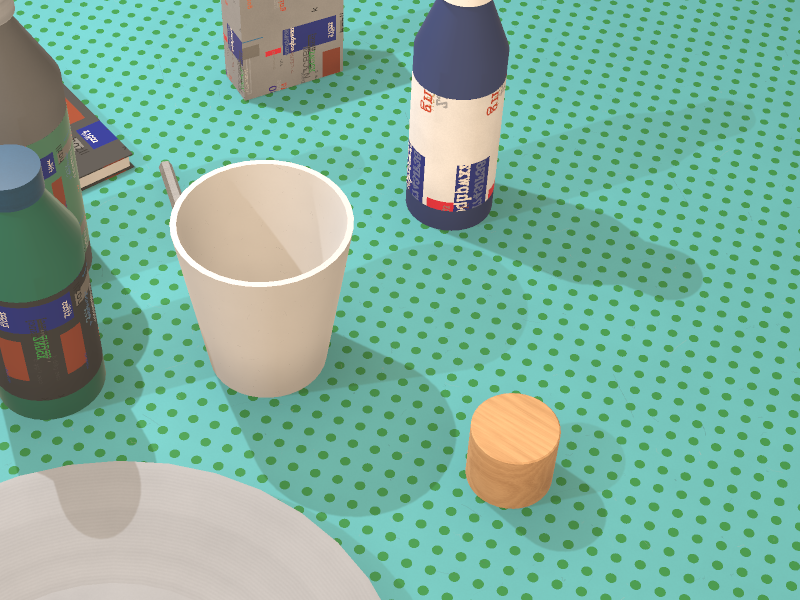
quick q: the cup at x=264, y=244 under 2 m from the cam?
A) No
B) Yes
B
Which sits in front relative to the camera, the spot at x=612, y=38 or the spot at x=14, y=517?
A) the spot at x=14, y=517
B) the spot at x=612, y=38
A
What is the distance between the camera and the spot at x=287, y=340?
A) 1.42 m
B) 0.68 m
B
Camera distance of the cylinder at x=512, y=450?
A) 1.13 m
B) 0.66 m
B
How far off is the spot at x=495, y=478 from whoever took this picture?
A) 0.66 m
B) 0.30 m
A
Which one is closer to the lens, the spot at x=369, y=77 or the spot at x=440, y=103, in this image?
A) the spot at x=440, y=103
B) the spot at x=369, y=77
A
